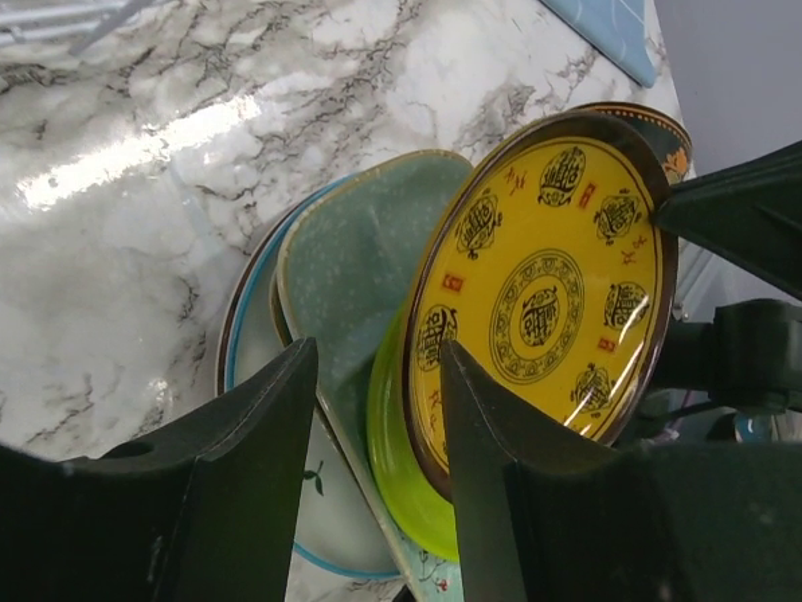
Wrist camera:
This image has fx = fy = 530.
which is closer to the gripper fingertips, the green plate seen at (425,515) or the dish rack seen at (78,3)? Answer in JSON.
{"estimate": "green plate"}
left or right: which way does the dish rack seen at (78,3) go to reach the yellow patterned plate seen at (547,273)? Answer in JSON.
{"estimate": "right"}
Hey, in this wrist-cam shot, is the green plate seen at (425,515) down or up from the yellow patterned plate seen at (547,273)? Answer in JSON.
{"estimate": "down"}
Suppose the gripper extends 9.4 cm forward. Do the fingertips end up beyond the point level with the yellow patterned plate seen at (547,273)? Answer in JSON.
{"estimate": true}
